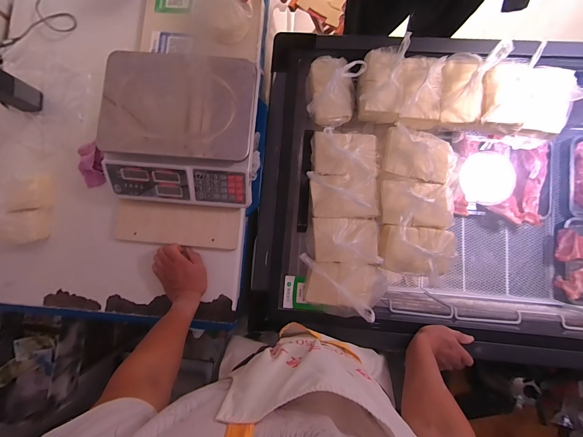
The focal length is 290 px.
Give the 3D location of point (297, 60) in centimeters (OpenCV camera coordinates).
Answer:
(1.7, -43.1, 79.0)

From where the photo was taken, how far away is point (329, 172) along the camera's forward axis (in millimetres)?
713

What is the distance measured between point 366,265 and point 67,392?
1.03 m

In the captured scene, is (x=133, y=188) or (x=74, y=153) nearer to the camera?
(x=133, y=188)

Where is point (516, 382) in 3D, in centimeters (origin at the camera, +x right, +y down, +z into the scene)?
(67.0, 48.8, 86.0)

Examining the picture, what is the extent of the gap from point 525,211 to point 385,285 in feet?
2.24

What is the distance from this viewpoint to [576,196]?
41.62 inches

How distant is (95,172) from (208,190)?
28.9cm

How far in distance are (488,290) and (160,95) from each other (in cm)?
124.3

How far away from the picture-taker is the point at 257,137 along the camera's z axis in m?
0.74

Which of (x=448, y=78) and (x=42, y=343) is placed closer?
(x=448, y=78)

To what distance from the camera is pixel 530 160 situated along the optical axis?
1.05 metres

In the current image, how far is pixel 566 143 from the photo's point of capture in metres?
1.07

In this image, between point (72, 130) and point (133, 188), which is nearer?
point (133, 188)

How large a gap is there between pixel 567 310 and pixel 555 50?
2.952 ft

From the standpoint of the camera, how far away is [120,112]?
2.004 feet

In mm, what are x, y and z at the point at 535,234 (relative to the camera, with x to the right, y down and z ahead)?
(915, 61, 1083)

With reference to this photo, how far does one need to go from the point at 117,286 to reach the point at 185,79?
0.52m

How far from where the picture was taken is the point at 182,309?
0.61 metres

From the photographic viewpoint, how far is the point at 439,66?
0.71m

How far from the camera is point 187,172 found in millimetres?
631

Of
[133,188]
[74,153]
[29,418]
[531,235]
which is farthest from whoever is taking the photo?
[531,235]

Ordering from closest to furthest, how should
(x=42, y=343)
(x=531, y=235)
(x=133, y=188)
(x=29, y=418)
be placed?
(x=133, y=188), (x=29, y=418), (x=42, y=343), (x=531, y=235)
